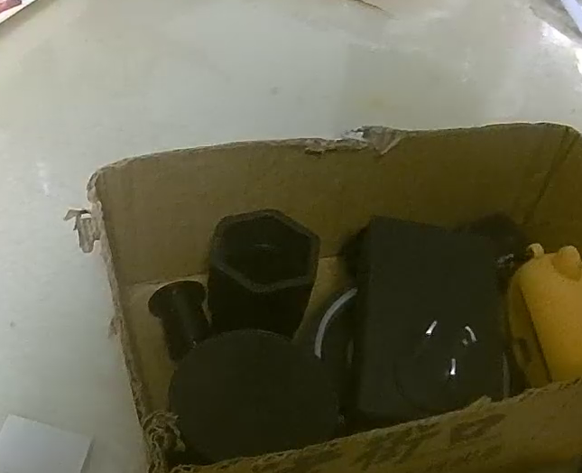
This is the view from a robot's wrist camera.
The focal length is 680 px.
I need to know: is the spot at pixel (x=281, y=40) over 21 centimetres from the camera? (yes/no) Yes.
For the spot at pixel (x=101, y=299) and the spot at pixel (x=400, y=68), whose distance to the camera is larger? Reply in plain English. The spot at pixel (x=400, y=68) is the farther one.
Is the spot at pixel (x=429, y=39) farther from the camera than the spot at pixel (x=73, y=472)? (yes/no) Yes.
what is distance of the spot at pixel (x=540, y=153) to the camera
[cm] Reply in plain English. The spot at pixel (x=540, y=153) sits about 32.6 centimetres away.
I need the actual distance from the spot at pixel (x=429, y=39) to the spot at pixel (x=73, y=472), not the on-screen one. [cm] Reply in plain English. Just about 44.1 centimetres.
So how far away from us is the spot at pixel (x=271, y=65) in this picture, in cm? Reply in plain English. 46.7 centimetres.
Distance, the spot at pixel (x=101, y=299) to the spot at pixel (x=400, y=68), in cm? Reply in plain English. About 30.0 centimetres, straight-line.
